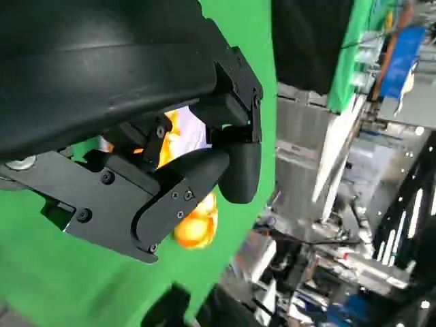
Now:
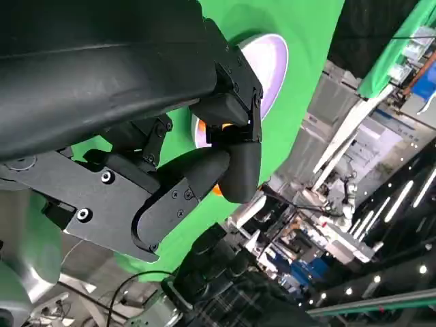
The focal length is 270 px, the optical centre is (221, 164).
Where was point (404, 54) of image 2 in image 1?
[359, 61]
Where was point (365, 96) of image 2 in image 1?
[337, 110]
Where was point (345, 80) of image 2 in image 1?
[312, 101]
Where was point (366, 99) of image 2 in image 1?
[339, 113]
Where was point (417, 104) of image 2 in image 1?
[392, 105]
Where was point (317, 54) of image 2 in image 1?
[259, 68]
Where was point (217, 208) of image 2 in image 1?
[200, 263]
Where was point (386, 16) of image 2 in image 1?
[328, 31]
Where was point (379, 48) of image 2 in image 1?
[332, 61]
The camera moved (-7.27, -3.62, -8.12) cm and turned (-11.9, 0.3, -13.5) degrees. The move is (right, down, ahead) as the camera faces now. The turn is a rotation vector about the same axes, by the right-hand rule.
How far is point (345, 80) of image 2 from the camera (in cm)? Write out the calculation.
Match in image 1: (312, 101)
Lens distortion: small
With the camera's turn undone = (312, 101) rotated by (11.9, -0.3, 13.5) degrees = (336, 64)
Disparity in y = 64 - 80 = -16 px
Pixels from centre = 64 - 164 = -100 px
Depth = (focal length · move down - pixels from centre · move ahead) / disparity = (270 · (-3.62) - (-100) · (-8.12)) / (-16) = (-977.4 - 812) / (-16) = -1789.4 / (-16) = 111.8 cm
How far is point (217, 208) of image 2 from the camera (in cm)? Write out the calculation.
Match in image 1: (200, 263)
Lens distortion: small
With the camera's turn undone = (200, 263) rotated by (11.9, -0.3, 13.5) degrees = (185, 196)
Disparity in x = 185 - 217 = -32 px
Pixels from centre = 185 - 221 = -36 px
Depth = (focal length · move right - pixels from centre · move ahead) / disparity = (270 · (-7.27) - (-36) · (-8.12)) / (-32) = (-1962.9 - 292.32) / (-32) = -2255.22 / (-32) = 70.5 cm
